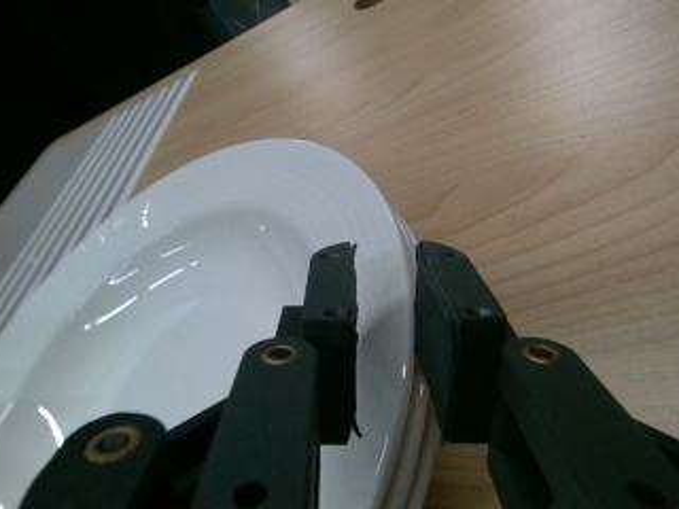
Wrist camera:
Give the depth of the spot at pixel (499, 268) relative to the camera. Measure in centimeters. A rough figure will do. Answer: Estimated at 17 cm.
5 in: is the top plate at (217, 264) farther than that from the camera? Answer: Yes
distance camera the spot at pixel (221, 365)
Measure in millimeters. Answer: It's 179 mm away.
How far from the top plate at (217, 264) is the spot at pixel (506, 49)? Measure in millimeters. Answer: It comes to 186 mm.
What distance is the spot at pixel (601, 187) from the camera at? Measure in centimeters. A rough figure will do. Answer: It's about 16 cm away.
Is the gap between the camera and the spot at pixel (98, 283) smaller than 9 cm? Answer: No
